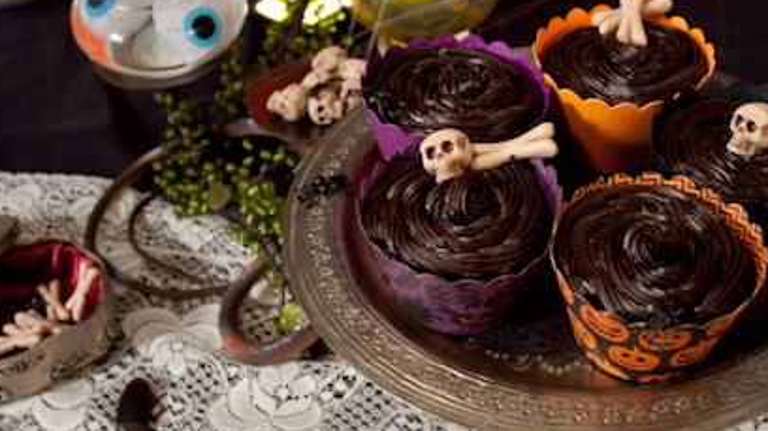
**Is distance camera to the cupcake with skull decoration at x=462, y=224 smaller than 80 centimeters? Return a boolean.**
true

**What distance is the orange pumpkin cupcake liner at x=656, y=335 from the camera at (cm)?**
45.9 centimeters

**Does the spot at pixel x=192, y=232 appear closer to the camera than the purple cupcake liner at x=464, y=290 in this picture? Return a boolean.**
false

